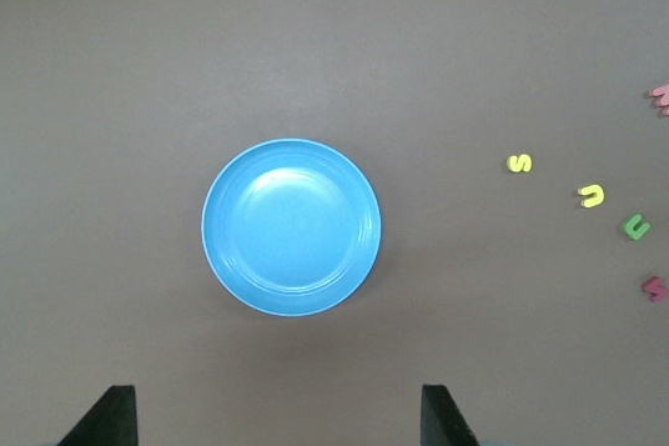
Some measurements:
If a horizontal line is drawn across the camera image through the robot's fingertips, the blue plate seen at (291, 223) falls above it.
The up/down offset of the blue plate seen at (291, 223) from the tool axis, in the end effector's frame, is 0.7 inches up.
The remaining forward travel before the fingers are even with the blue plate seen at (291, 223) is 15.3 inches.
